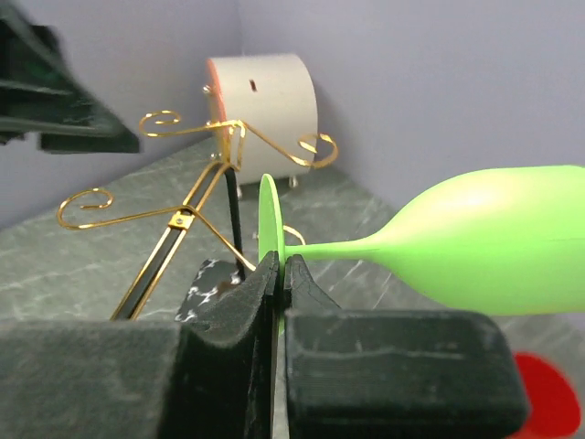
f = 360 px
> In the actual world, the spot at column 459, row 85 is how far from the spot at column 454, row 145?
10.0 cm
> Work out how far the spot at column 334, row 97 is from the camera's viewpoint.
74.4 cm
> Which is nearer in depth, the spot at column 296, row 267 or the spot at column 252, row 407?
The spot at column 252, row 407
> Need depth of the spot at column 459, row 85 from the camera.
53.7 cm
